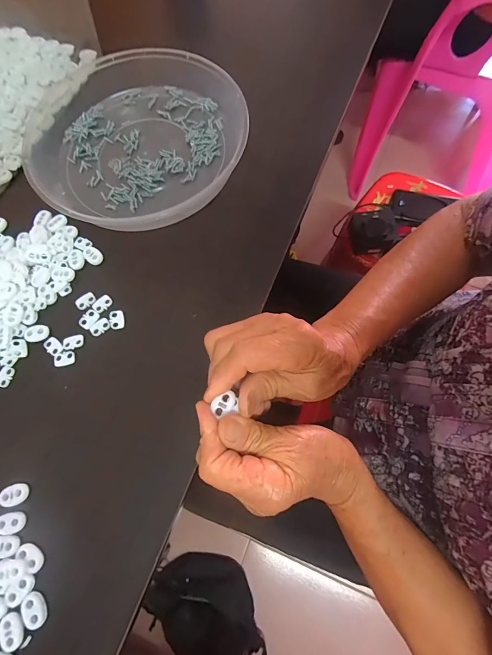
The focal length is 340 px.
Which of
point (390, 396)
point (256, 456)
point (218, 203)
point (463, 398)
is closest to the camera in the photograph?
point (256, 456)

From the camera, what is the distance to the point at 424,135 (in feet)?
5.18

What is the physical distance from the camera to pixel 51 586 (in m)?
0.26

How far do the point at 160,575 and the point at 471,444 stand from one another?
914mm

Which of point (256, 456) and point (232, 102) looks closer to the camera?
point (256, 456)

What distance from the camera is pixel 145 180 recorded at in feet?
1.22

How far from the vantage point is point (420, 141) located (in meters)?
1.61

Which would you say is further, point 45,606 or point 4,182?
point 4,182

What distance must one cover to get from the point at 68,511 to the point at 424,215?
2.420ft

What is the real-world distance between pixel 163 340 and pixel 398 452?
0.24 m

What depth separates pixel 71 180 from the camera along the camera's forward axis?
0.38m

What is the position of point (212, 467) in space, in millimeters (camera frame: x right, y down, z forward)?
(-21, 86, 207)

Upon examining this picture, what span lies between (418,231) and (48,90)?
18.50 inches

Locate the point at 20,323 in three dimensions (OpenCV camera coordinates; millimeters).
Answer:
(-213, -4, 320)

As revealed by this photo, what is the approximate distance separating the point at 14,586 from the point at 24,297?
0.24m

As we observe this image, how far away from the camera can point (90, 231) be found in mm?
356

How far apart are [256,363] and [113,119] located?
376 mm

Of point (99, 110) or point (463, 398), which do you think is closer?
point (463, 398)

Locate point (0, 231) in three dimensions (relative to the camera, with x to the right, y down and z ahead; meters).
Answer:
(-0.264, -0.104, 0.364)

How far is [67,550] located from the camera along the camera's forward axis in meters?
0.27

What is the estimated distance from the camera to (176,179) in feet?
1.23

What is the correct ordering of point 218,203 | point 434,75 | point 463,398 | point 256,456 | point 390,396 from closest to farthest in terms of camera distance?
1. point 256,456
2. point 463,398
3. point 390,396
4. point 218,203
5. point 434,75

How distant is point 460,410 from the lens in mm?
248
